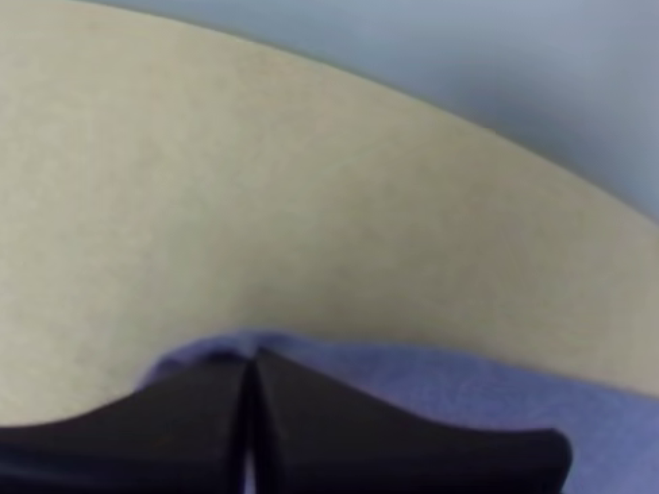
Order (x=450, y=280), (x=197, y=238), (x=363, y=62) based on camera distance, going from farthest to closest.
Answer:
(x=363, y=62), (x=450, y=280), (x=197, y=238)

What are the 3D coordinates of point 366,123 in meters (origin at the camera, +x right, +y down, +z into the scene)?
(0.017, -0.052, 0.192)

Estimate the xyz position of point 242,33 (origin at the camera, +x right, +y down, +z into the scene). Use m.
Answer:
(-0.038, -0.101, 0.200)

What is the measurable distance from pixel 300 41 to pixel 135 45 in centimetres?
7.6

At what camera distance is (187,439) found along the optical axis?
50 millimetres

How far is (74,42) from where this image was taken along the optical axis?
0.17 m

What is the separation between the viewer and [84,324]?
148 mm

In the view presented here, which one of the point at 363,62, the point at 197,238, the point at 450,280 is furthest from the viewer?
the point at 363,62

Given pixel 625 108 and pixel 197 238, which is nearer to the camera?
pixel 197 238

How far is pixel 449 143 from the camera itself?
0.20 m

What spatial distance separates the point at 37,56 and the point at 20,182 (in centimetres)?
6.1

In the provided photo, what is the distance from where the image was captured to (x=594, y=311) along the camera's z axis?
0.674 feet

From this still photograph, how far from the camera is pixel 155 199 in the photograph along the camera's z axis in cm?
16.3

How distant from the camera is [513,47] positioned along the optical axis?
18.9 centimetres

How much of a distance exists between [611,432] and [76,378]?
0.800ft

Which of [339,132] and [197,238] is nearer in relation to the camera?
[197,238]

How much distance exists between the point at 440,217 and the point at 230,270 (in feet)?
0.29

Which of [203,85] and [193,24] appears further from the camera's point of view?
[193,24]

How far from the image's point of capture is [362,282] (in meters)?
0.18

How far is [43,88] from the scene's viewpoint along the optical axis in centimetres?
16.0

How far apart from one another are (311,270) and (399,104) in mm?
85

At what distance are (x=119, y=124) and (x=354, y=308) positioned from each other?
4.56 inches

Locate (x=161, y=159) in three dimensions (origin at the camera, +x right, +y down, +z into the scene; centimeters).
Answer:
(-6.3, -3.3, 16.7)
